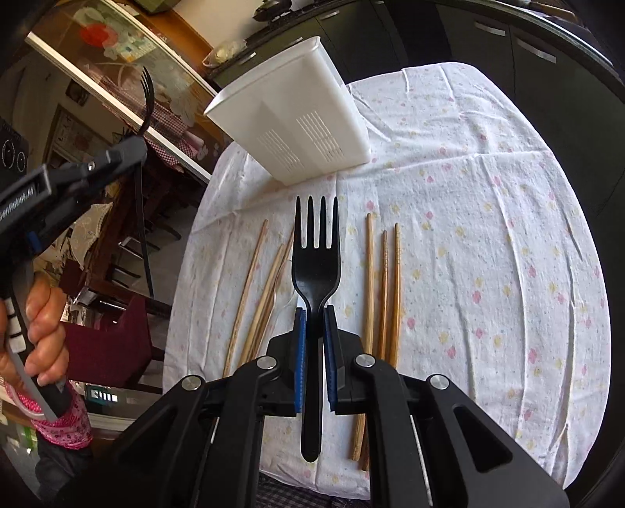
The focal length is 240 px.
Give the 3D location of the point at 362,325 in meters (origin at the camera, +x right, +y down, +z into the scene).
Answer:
(0.046, 0.059, 0.204)

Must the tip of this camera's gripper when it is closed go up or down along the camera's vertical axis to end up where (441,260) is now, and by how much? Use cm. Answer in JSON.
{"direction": "up", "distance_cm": 3.4}

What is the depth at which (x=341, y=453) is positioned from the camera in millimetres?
160

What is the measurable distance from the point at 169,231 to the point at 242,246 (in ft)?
6.606

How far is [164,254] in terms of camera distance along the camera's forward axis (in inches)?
83.02

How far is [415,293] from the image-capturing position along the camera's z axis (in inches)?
7.50

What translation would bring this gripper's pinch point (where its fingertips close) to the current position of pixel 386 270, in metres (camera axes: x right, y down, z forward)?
(0.067, -0.025, 0.081)

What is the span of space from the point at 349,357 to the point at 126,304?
71.87 inches

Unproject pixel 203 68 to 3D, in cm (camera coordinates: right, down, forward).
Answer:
(-80.9, -143.3, 126.4)

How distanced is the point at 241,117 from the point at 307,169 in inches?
4.32

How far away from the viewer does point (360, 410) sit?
69 millimetres

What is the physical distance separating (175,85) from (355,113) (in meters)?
1.478

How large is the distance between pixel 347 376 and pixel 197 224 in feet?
1.436

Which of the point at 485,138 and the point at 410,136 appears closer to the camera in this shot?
the point at 485,138

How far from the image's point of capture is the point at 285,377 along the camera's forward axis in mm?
82

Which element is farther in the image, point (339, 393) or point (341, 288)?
point (341, 288)

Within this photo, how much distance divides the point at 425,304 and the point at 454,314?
0.028 meters

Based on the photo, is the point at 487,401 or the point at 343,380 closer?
the point at 343,380

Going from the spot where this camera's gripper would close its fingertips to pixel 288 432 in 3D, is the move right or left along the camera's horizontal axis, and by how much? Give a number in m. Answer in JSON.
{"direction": "left", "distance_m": 0.023}

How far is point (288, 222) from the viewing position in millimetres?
300

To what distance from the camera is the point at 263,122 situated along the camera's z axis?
0.223m

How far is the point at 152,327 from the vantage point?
1753 millimetres

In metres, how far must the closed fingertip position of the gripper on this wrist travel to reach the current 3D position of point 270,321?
0.138

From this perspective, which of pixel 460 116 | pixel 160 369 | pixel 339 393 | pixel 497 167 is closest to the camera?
pixel 339 393

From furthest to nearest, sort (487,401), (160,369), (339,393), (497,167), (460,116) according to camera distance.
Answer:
(160,369), (460,116), (497,167), (487,401), (339,393)

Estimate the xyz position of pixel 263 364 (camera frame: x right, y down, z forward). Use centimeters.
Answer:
(-1.8, 4.1, 8.4)

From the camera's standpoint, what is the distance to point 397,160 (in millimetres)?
251
